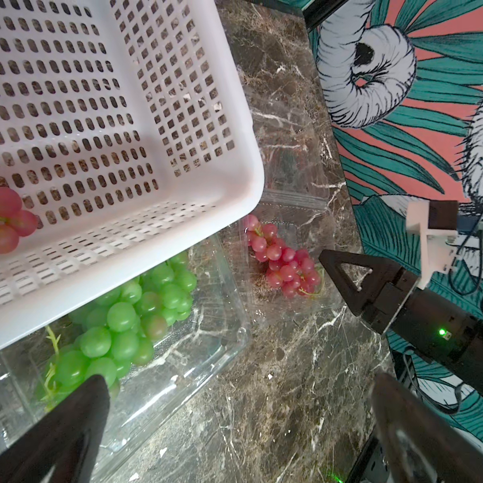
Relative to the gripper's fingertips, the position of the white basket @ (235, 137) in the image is higher.
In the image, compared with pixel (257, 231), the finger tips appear lower.
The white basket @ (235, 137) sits 0.185 m from the gripper's fingertips.
